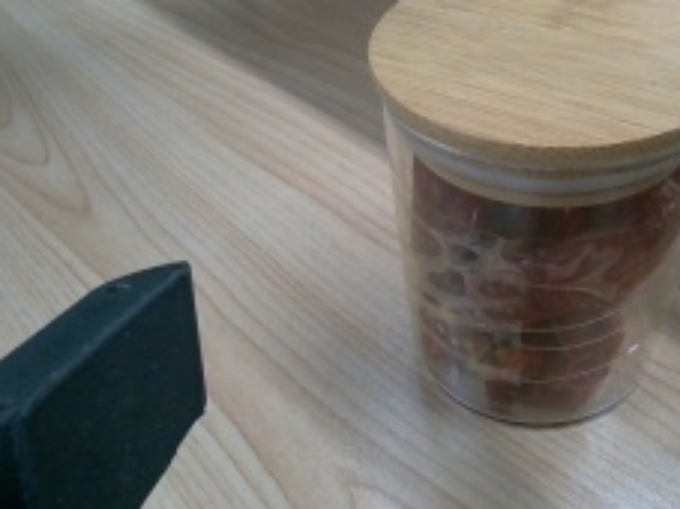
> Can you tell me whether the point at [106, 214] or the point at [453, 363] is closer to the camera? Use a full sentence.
Depth-wise, of the point at [106, 214] and the point at [453, 363], the nearer is the point at [453, 363].
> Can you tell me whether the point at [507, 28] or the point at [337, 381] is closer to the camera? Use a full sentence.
Depth-wise, of the point at [507, 28] and the point at [337, 381], the nearer is the point at [507, 28].
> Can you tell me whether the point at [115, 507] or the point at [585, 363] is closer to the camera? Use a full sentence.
Depth-wise, of the point at [115, 507] and the point at [585, 363], the nearer is the point at [115, 507].
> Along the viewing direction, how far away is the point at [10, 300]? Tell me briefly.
The point at [10, 300] is at a depth of 20.7 centimetres.
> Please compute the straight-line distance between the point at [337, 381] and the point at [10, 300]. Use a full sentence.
The 3D distance between the point at [337, 381] and the point at [10, 300] comes to 10.6 centimetres.
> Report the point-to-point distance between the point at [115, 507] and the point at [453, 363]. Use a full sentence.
The Euclidean distance from the point at [115, 507] to the point at [453, 363] measures 8.0 centimetres.
